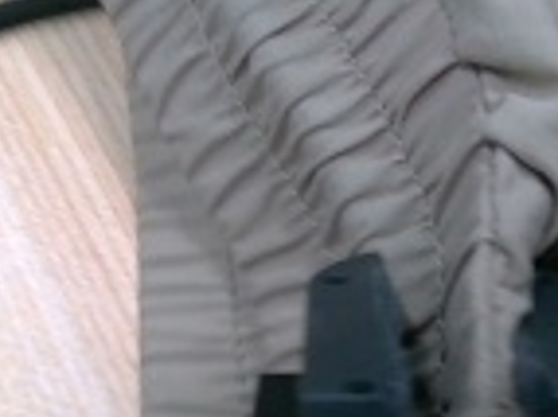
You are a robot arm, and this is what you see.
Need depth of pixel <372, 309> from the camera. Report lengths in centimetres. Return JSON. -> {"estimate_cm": 8.8}
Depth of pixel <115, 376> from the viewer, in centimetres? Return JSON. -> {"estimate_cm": 12.5}
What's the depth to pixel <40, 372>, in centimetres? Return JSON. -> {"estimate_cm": 13.2}
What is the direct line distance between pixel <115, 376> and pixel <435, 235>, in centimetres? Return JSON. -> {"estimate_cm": 5.1}
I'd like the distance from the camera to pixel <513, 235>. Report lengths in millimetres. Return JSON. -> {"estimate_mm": 98}
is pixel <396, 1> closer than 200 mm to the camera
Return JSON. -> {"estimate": true}
